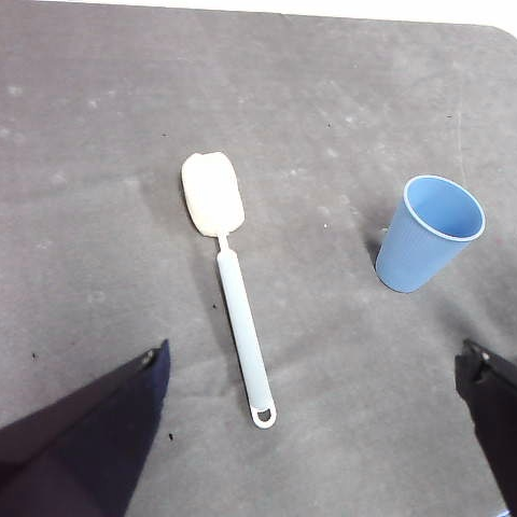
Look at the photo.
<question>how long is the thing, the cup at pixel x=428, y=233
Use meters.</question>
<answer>roughly 0.124 meters</answer>
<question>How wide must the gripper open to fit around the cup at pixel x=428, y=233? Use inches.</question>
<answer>roughly 2.8 inches</answer>
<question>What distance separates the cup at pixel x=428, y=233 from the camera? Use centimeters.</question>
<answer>roughly 43.2 centimeters</answer>
